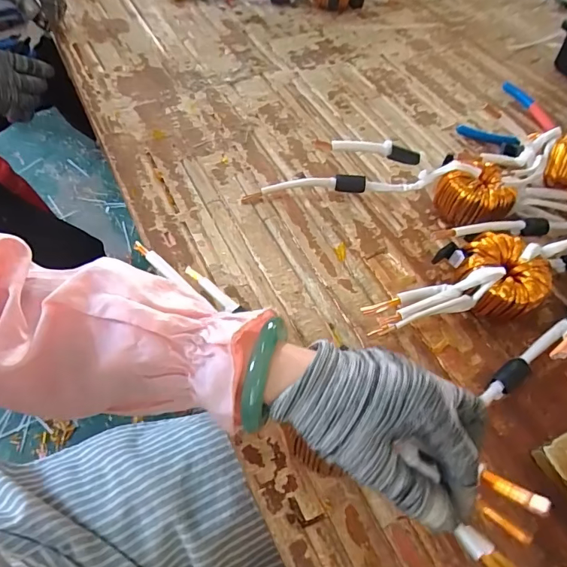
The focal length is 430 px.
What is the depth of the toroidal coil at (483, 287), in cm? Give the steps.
Opposite edges: (361, 309), (551, 282)
Actual size ≈ 16.2 cm
Size in the image = √((551 − 361)² + (309 − 282)²) = 192 px
Depth = focal length × actual size ÷ size in the image = 430 × 16.2 ÷ 192 = 36.3 cm
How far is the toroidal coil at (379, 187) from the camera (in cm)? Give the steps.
Opposite edges: (242, 197), (486, 170)
Actual size ≈ 24.7 cm
Size in the image = √((486 − 242)² + (197 − 170)²) = 245 px
Depth = focal length × actual size ÷ size in the image = 430 × 24.7 ÷ 245 = 43.4 cm
